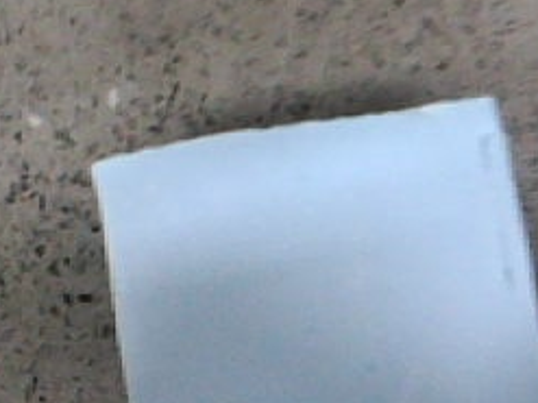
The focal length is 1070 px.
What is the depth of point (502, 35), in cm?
21.9
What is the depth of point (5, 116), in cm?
20.8
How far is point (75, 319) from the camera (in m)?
0.203
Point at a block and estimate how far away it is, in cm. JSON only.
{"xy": [336, 356], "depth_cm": 14.7}
